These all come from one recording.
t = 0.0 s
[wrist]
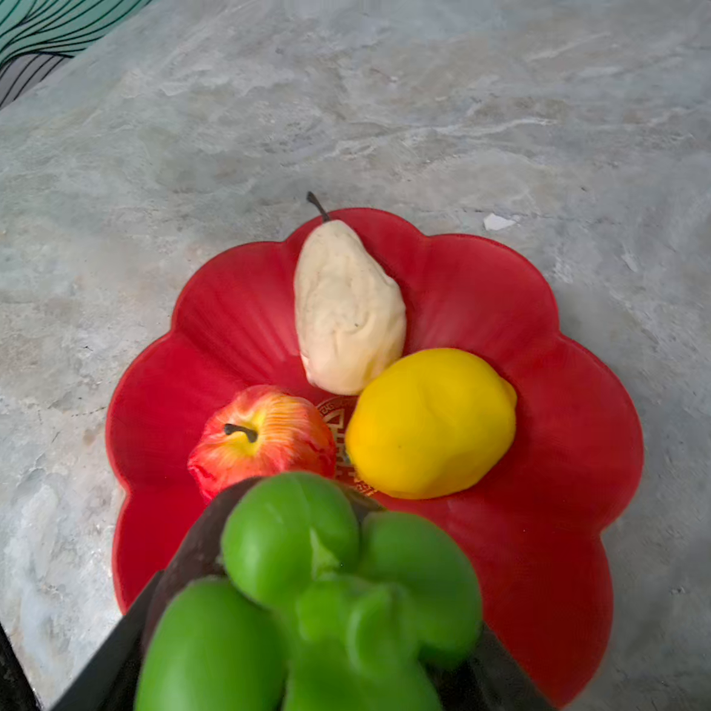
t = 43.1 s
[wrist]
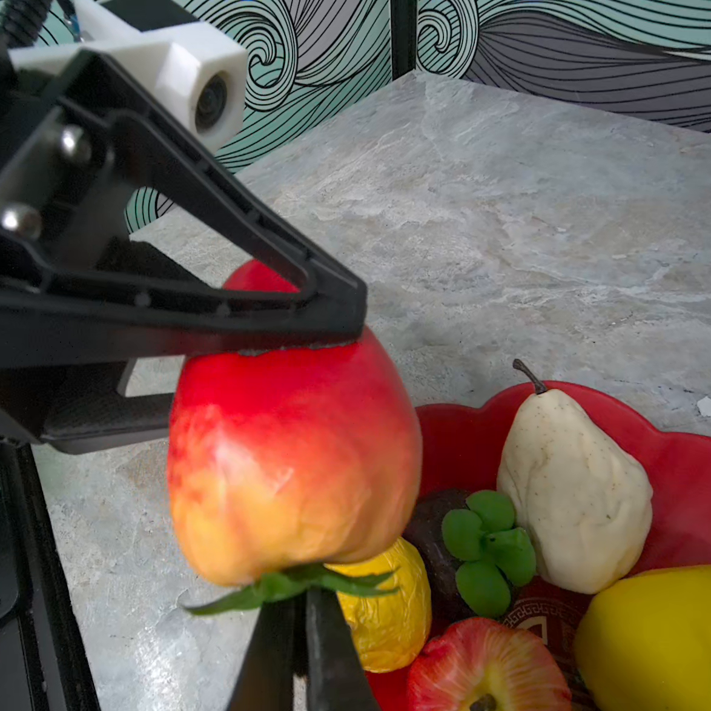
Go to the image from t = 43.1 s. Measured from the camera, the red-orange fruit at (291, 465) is 74 millimeters away.
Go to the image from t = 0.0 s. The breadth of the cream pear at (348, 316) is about 56 millimeters.
